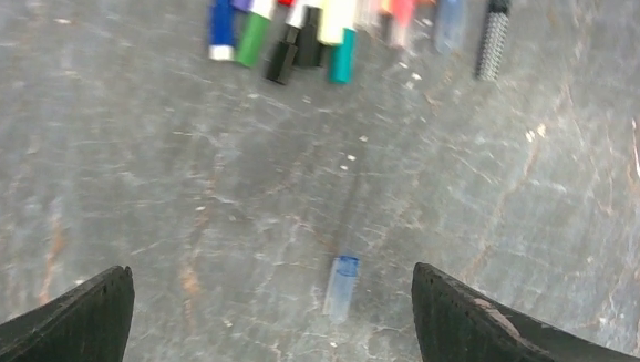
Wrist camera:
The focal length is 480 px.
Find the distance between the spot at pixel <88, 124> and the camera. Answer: 30.9 cm
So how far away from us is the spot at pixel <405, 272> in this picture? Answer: 30.3 cm
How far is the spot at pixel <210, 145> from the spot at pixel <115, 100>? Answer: 7.1 cm
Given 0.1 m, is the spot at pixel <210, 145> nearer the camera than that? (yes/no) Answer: no
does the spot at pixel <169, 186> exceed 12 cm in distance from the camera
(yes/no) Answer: yes
